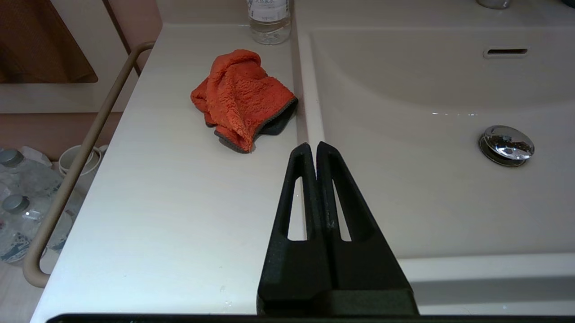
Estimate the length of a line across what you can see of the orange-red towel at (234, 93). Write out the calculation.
Physical size ≈ 10.2 cm
Edge pixels: (211, 67), (272, 135)
Apparent size = √((272 - 211)² + (135 - 67)²) = 91 px
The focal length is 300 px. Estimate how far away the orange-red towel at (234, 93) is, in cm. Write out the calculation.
Distance from the camera = focal length × physical size / apparent size = 300 × 10.2 / 91 = 33.6 cm
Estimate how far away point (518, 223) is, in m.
0.345
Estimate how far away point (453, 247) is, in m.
0.318
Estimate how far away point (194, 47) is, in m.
0.473
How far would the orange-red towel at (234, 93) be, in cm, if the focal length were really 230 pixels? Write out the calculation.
Distance from the camera = focal length × physical size / apparent size = 230 × 10.2 / 91 = 25.8 cm
